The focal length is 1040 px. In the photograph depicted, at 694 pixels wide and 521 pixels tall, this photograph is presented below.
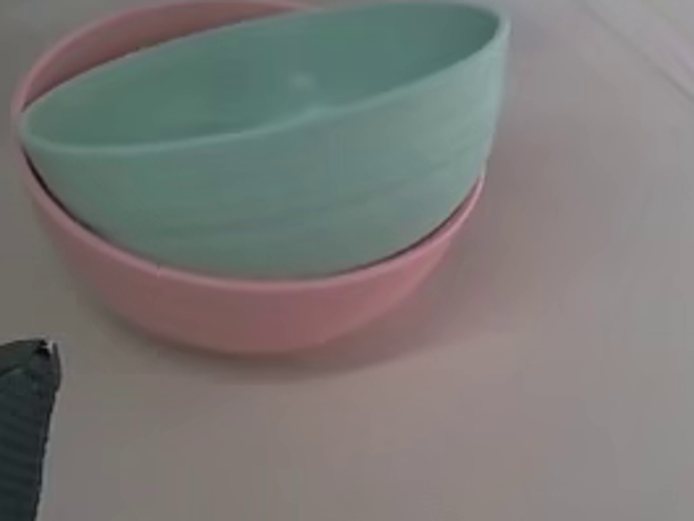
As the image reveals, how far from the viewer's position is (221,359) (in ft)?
0.93

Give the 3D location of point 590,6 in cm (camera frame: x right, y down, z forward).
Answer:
(10.8, -11.3, 46.1)

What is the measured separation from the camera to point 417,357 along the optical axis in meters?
0.29

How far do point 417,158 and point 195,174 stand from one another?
2.21 inches

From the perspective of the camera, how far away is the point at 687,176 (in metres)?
0.39

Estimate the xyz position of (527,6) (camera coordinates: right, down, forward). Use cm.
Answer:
(7.9, -11.1, 45.2)

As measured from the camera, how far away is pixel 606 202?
36.4 cm

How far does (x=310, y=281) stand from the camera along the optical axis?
10.37 inches

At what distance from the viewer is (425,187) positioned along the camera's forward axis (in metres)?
0.27

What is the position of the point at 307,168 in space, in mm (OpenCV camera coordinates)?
(-10, -22, 247)

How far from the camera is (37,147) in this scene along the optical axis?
0.848ft

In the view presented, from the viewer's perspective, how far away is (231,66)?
327 millimetres

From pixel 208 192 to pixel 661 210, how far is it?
186 millimetres

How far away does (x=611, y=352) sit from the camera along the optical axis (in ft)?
1.02
